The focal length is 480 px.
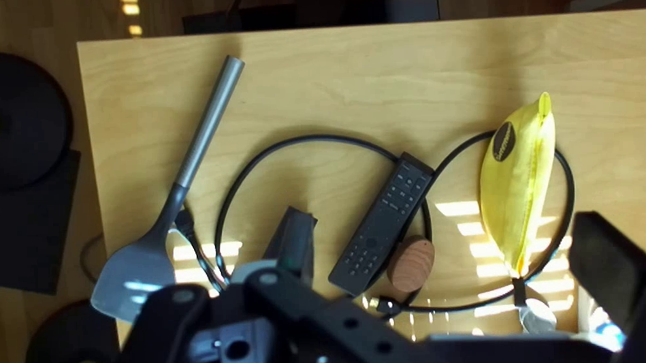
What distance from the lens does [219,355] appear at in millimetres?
114

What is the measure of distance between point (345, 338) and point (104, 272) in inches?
21.22

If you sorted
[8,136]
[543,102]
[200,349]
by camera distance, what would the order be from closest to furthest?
[200,349] → [543,102] → [8,136]

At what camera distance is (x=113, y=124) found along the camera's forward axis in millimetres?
564

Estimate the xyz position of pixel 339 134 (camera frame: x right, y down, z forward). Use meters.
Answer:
(0.021, -0.057, 0.576)

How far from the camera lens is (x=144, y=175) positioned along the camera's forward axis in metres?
0.572

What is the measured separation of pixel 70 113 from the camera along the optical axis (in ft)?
4.379

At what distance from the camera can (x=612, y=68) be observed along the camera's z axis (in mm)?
584

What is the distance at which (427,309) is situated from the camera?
59.9cm

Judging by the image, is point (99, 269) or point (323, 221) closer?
point (323, 221)

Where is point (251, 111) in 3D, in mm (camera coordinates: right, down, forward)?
(-83, -83, 568)

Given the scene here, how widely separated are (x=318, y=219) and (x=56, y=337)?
110.7 cm

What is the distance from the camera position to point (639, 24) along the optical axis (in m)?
0.579

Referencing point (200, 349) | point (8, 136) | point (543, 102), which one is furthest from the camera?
point (8, 136)

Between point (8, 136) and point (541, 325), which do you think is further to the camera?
point (8, 136)

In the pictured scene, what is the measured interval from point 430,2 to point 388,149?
90.9cm

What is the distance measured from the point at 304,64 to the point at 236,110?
9.6cm

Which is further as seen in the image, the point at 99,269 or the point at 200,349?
the point at 99,269

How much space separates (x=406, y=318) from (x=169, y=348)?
1.809ft

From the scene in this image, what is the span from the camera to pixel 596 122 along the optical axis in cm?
59.2

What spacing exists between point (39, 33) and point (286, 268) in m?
1.459

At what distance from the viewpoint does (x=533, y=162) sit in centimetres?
54.1

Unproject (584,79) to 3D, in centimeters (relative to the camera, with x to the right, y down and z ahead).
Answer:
(33.1, -13.0, 58.4)
